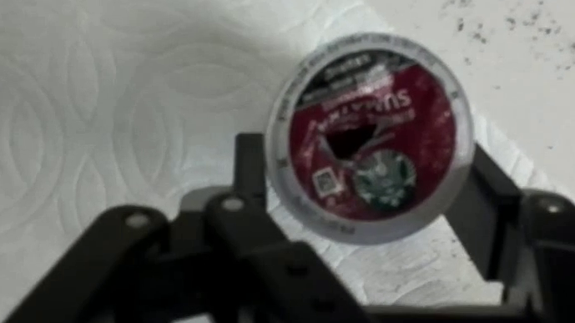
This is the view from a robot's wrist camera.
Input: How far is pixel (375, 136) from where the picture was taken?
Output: That's 14.8cm.
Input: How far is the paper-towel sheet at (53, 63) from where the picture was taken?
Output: That's 18.3cm.
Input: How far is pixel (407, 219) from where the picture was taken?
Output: That's 14.8cm.
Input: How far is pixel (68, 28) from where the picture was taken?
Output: That's 18.3cm.
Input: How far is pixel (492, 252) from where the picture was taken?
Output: That's 14.1cm.
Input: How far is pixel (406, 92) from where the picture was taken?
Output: That's 14.8cm.
